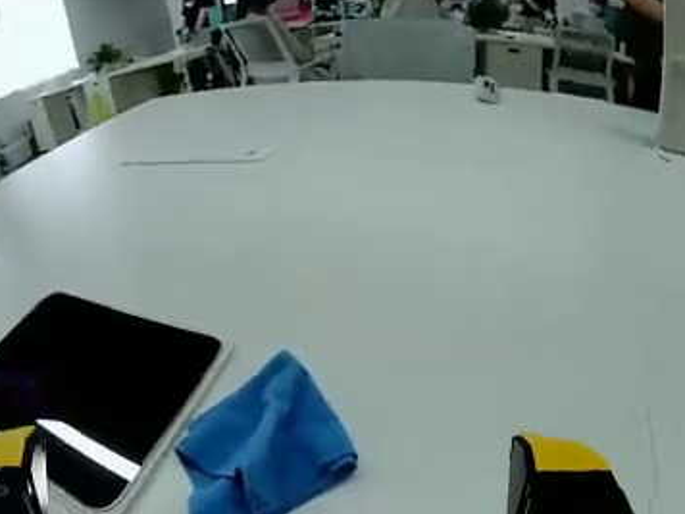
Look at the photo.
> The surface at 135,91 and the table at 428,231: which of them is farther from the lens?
the surface at 135,91
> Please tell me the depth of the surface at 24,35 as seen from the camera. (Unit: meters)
3.205 meters
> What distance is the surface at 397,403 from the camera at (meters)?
0.241 meters
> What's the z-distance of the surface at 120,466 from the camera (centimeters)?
19.5 centimeters
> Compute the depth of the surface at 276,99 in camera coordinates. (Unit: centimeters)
95.0 centimeters
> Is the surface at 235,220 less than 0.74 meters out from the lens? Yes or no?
yes
